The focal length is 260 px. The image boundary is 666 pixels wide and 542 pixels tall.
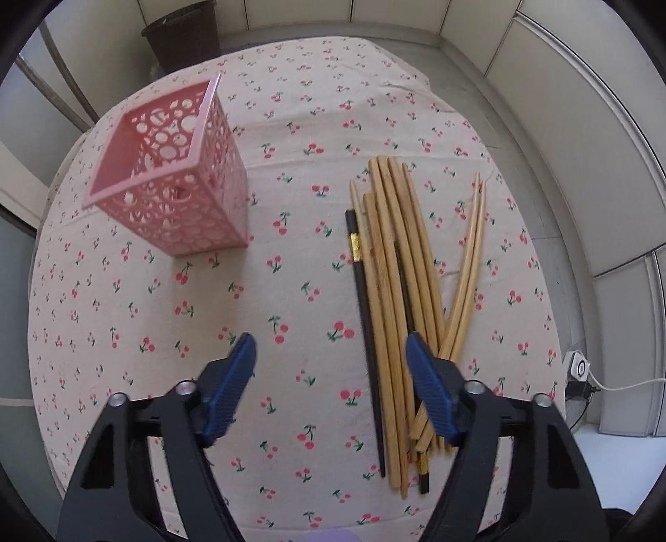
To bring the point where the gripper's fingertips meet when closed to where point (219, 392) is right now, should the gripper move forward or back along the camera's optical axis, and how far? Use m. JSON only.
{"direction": "back", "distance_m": 0.060}

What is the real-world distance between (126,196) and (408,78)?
0.359 metres

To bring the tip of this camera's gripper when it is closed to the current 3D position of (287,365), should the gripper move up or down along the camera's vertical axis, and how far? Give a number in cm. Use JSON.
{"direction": "down", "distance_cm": 3.2}

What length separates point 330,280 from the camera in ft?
0.636

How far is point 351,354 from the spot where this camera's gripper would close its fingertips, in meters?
0.057

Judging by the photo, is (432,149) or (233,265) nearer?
(233,265)

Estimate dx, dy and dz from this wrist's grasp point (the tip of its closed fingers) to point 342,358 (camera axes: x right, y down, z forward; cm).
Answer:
(0.7, 2.8, 4.8)

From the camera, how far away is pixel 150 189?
0.102 meters

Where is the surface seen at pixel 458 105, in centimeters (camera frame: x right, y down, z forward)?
(42.0, -55.9, 65.3)

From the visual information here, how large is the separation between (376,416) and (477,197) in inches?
8.76

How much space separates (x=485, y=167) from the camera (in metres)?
0.241

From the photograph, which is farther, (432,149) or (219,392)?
(432,149)

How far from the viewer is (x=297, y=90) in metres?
0.247

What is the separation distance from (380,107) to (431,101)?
0.293 ft

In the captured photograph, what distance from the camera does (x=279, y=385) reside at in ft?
0.559

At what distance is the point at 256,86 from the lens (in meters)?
0.248

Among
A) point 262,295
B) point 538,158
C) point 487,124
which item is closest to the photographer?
point 262,295

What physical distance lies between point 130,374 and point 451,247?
306 millimetres

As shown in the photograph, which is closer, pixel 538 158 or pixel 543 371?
pixel 543 371

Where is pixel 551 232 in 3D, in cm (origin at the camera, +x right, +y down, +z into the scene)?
(63.7, -11.3, 53.8)

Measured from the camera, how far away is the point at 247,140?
0.230 metres

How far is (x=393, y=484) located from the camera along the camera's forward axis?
0.145 m

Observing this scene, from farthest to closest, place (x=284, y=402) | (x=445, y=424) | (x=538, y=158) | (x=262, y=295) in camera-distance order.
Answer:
(x=538, y=158), (x=262, y=295), (x=284, y=402), (x=445, y=424)

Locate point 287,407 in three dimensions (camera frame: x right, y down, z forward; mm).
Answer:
(-33, 98, 166)

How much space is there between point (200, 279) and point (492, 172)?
320 millimetres

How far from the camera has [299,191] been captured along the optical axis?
21.5cm

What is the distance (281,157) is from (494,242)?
22.1 cm
